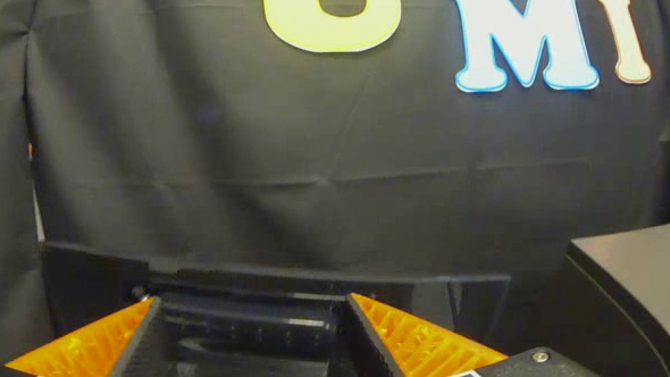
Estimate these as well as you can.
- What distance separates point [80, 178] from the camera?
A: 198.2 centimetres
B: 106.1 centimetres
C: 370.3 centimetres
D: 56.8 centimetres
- D: 56.8 centimetres
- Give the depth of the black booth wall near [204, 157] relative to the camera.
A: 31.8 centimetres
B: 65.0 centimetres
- B: 65.0 centimetres
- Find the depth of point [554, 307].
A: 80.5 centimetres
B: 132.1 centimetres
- A: 80.5 centimetres
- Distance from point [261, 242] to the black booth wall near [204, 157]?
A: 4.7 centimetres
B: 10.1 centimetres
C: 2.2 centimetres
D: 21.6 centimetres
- D: 21.6 centimetres
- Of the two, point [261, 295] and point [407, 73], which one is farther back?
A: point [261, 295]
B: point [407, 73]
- B: point [407, 73]
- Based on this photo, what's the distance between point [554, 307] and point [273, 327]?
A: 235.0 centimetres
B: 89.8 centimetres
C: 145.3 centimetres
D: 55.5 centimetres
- B: 89.8 centimetres
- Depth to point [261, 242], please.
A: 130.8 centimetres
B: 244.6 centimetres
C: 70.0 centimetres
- C: 70.0 centimetres
